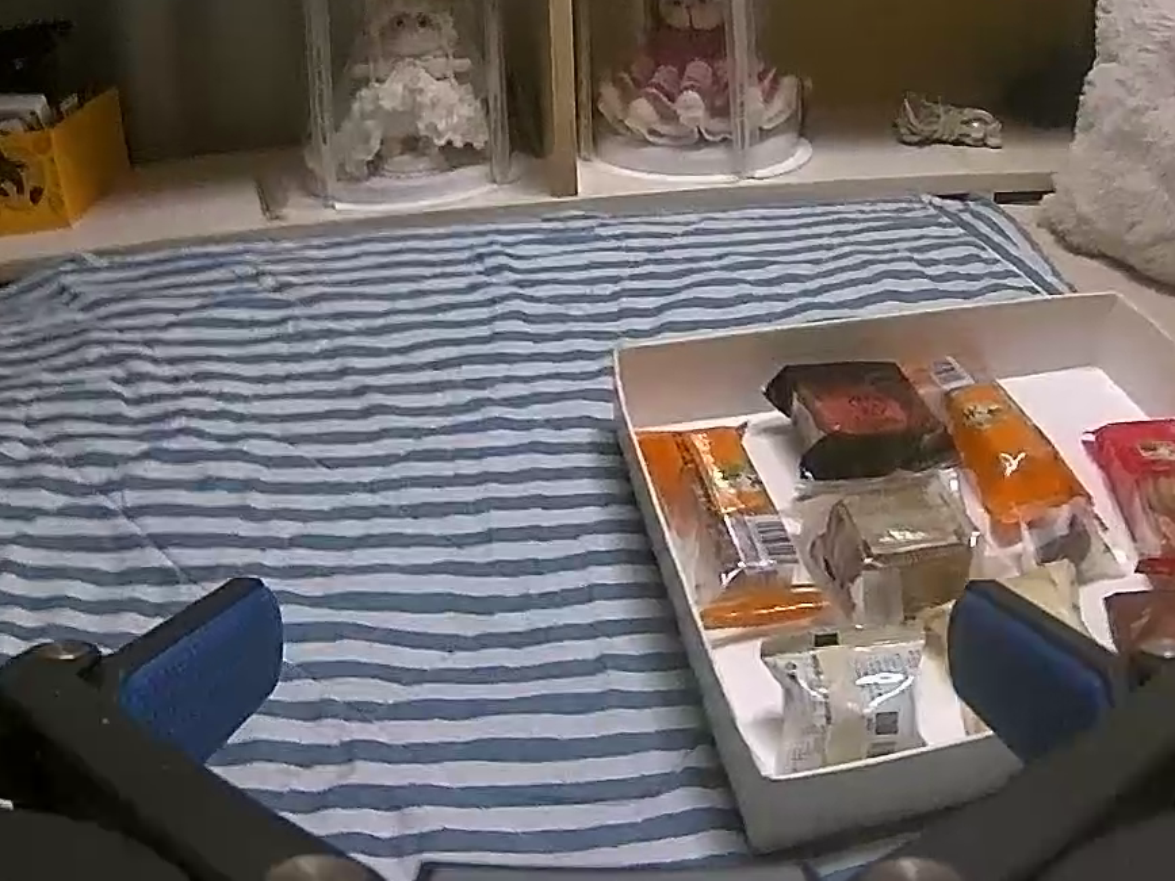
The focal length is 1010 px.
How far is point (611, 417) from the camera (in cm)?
56.3
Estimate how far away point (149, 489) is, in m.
0.478
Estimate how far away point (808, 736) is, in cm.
35.3
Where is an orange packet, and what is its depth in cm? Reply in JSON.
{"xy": [734, 540], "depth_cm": 43.3}
